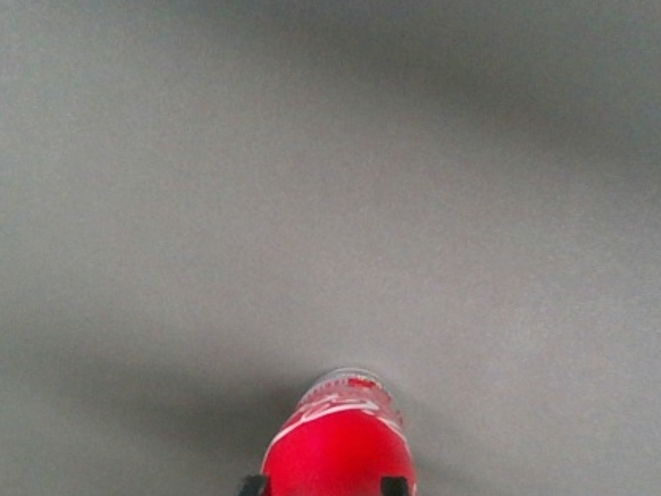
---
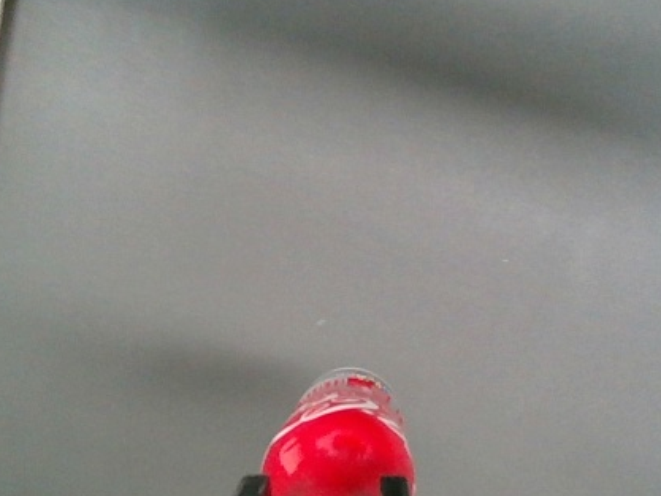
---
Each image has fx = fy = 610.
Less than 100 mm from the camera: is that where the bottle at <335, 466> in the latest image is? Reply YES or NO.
NO
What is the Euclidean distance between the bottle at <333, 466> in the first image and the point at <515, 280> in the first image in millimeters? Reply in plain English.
Looks like 178 mm.
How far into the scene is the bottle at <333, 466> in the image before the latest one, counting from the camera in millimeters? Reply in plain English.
The bottle at <333, 466> in the image before the latest one sits about 151 mm away.
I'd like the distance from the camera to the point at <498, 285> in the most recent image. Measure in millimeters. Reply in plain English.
Roughly 602 mm.
